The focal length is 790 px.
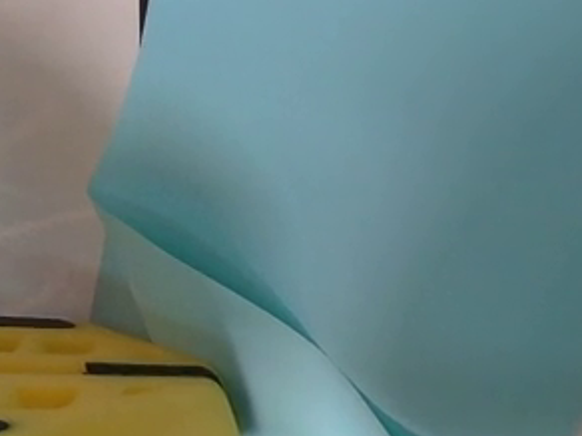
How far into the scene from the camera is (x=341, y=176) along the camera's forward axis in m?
0.115

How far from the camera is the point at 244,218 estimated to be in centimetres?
13.0

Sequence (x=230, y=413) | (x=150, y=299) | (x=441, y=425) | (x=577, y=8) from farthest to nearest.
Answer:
(x=150, y=299) > (x=230, y=413) > (x=441, y=425) > (x=577, y=8)

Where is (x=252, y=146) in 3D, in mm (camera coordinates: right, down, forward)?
(-6, -11, 126)

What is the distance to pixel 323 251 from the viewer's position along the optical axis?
0.119 m

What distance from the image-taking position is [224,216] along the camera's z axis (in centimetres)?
13.3

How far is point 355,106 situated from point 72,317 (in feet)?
0.290

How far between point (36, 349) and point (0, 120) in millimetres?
61

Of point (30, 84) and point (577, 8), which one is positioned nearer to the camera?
point (577, 8)

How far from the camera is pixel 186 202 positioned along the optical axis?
13.9cm

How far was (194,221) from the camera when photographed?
0.454 feet

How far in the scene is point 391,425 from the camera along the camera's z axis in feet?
0.375

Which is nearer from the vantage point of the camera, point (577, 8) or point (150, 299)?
point (577, 8)

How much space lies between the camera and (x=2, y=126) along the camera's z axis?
0.582 feet

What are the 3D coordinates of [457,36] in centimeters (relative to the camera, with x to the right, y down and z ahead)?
(2.1, -2.3, 9.9)

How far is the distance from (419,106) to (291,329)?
4.3cm

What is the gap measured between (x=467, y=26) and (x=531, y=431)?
5.2 cm

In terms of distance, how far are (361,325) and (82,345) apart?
0.057 m

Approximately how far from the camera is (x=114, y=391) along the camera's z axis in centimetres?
11.9

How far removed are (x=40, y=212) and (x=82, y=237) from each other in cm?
1.5

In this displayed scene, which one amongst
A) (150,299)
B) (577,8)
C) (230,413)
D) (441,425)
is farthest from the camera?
(150,299)

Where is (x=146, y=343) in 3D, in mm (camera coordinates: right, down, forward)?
(-27, 23, 146)

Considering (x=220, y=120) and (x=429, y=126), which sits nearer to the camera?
(x=429, y=126)
